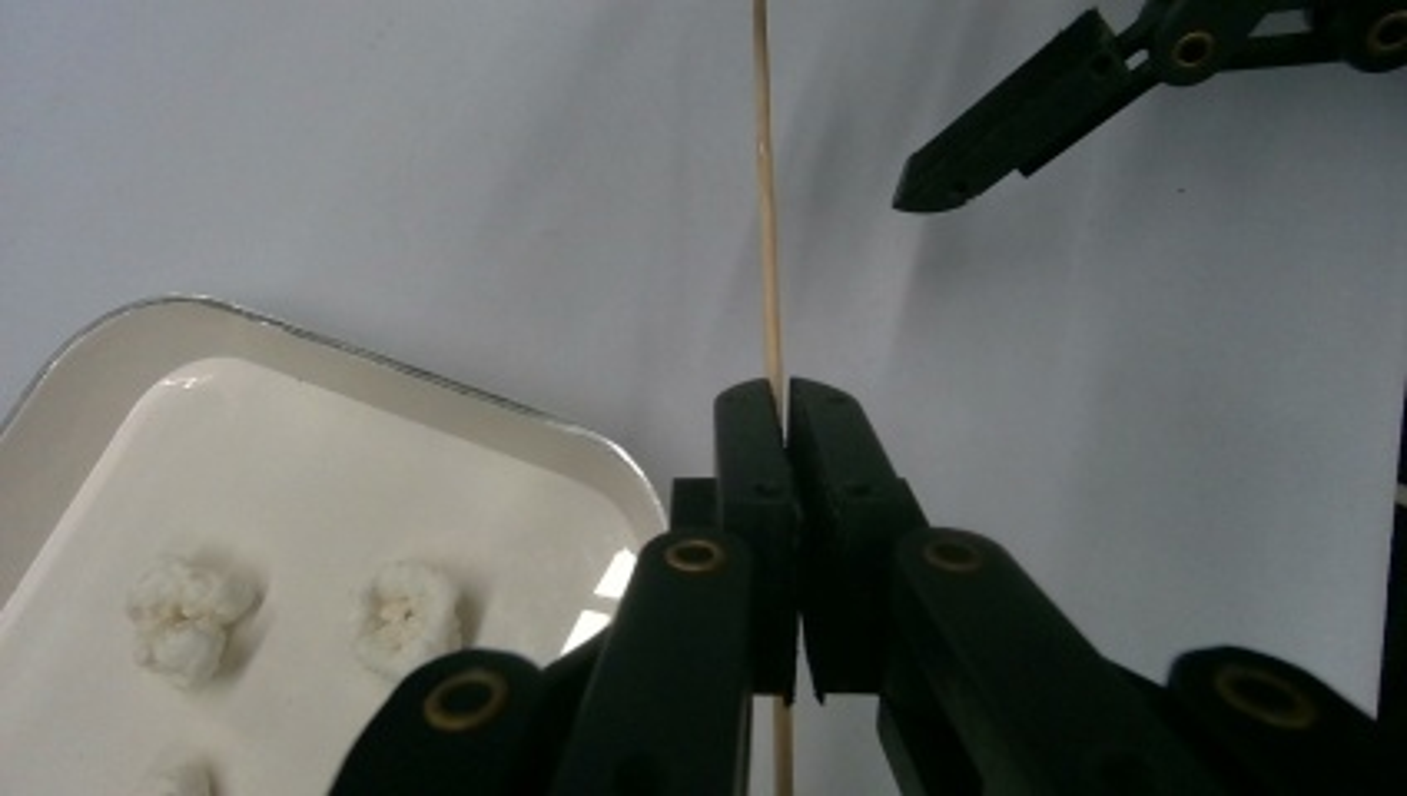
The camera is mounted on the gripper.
* **the little white puffy lumps @ (190, 605) span across:** 0.9 inches
